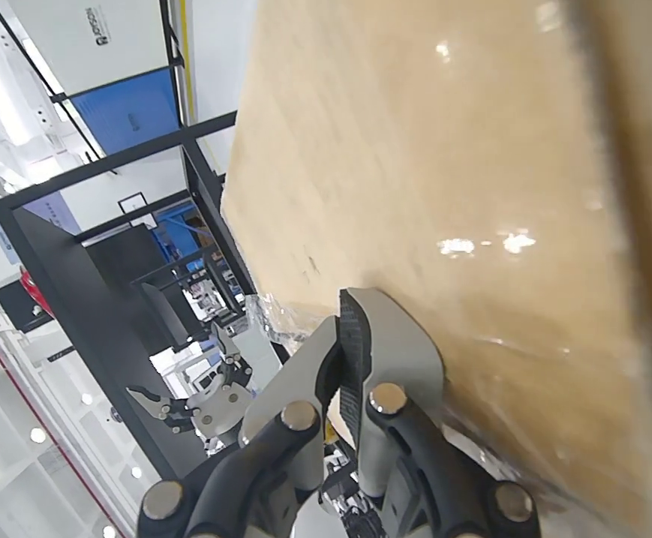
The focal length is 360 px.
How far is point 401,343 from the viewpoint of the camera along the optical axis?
9.1 cm

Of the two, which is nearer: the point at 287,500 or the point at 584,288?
the point at 584,288

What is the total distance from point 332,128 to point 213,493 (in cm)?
8.4

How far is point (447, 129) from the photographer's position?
0.060 m

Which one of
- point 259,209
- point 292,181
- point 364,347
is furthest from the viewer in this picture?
point 259,209

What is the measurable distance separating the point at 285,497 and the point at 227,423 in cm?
38.9

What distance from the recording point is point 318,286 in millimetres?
165

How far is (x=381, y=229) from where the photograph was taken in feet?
0.309

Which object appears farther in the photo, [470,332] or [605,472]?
[470,332]

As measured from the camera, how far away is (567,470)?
67 mm

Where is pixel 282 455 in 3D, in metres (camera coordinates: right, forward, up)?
(-0.009, 0.073, -0.039)

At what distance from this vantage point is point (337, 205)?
11.1 centimetres

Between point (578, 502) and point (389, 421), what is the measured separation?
4.4cm

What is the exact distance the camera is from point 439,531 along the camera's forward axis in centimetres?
5.5

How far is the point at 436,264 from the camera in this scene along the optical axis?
0.262 ft

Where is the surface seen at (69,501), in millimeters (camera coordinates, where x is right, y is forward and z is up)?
(-2870, 3901, -2591)

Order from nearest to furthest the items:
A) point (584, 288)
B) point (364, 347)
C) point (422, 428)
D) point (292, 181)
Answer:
point (584, 288)
point (422, 428)
point (364, 347)
point (292, 181)

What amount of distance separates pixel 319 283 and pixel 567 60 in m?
0.129

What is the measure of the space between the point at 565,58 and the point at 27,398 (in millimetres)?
5602

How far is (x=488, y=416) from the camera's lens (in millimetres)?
86

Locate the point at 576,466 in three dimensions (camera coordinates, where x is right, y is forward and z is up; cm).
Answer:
(4.9, 6.4, -4.0)

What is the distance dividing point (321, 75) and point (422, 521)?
0.319 feet

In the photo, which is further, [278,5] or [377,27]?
[278,5]
